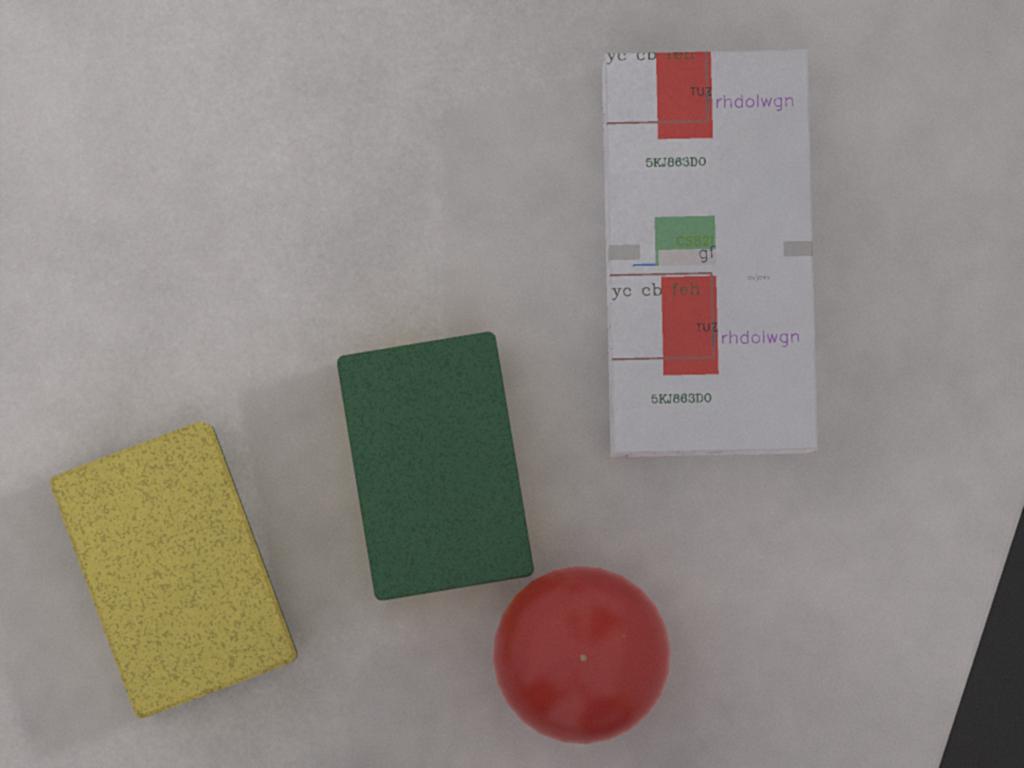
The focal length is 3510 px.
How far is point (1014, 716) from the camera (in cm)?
245.8
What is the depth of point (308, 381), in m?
1.538
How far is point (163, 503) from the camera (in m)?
1.501
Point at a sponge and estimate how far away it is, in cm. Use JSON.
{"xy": [435, 466], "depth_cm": 150.2}
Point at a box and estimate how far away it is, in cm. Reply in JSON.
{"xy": [709, 253], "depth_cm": 148.1}
